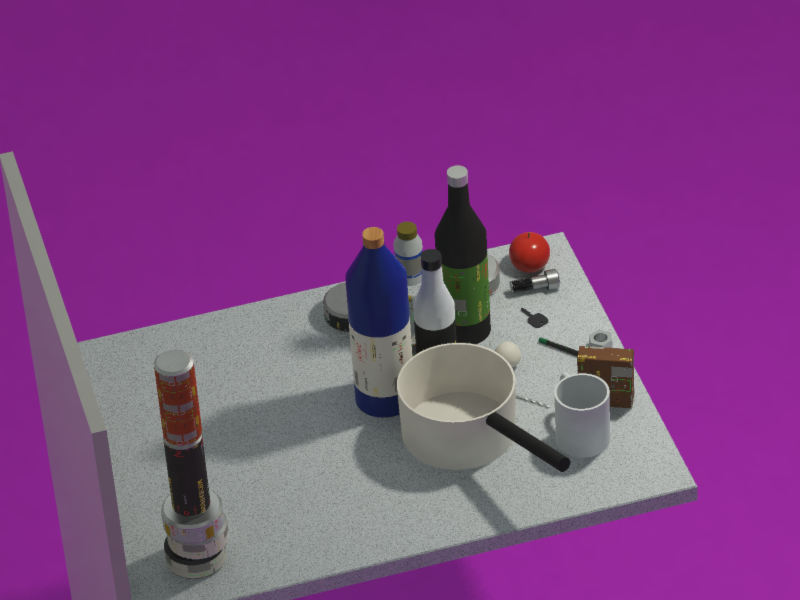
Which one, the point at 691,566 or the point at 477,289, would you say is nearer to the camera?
the point at 477,289

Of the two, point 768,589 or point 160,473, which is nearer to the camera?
point 160,473

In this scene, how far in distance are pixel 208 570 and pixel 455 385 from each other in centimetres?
50.0

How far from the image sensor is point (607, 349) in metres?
4.910

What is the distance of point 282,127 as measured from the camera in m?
6.657

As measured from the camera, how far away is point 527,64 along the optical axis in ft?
22.215

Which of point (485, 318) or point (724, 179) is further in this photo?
point (724, 179)

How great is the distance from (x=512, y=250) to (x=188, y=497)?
30.63 inches

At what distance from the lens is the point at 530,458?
487.6cm

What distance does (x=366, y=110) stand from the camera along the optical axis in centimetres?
668.4

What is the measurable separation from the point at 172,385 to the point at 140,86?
2.351 metres

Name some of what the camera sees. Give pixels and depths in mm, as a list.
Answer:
- box [610,371]: 4904 mm

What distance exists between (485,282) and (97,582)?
71.9 centimetres

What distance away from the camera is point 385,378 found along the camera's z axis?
16.105ft

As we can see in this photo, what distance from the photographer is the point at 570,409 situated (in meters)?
4.816

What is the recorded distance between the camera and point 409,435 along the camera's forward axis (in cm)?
487.3

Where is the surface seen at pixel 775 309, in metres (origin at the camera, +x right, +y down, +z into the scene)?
(0.680, 0.017, 6.167)

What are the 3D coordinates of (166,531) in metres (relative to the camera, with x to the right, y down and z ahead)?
(-0.322, 0.319, 4.687)
